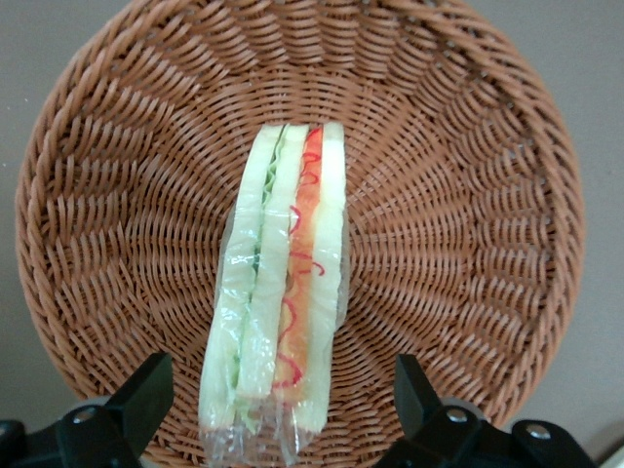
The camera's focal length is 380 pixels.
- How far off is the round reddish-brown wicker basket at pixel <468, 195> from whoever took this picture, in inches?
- 9.1 in
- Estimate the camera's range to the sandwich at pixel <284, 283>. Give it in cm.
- 15.1 cm
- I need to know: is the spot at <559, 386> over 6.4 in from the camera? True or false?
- true
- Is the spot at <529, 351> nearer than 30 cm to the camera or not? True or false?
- true
